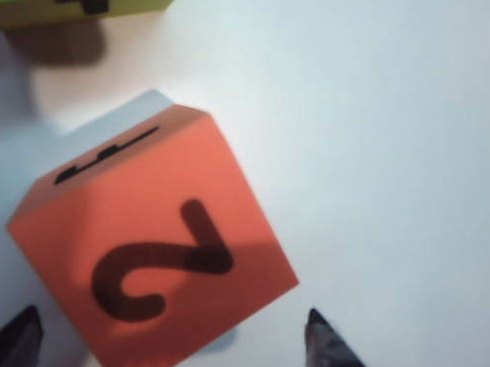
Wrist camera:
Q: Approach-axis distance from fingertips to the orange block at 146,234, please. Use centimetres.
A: Still 1.3 centimetres.
